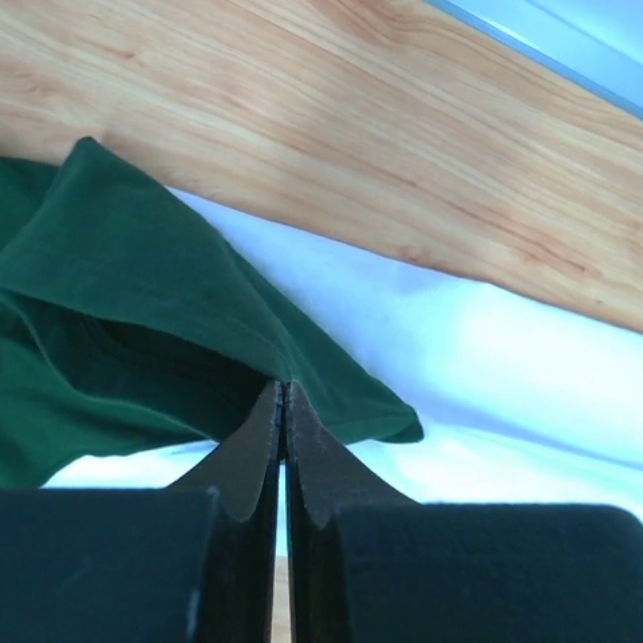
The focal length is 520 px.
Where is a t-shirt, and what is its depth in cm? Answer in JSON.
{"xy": [139, 338], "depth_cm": 27.3}
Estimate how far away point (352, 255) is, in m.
0.302
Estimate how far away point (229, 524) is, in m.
0.042
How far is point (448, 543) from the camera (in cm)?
3.1
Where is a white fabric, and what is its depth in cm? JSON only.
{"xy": [544, 405], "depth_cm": 33.7}
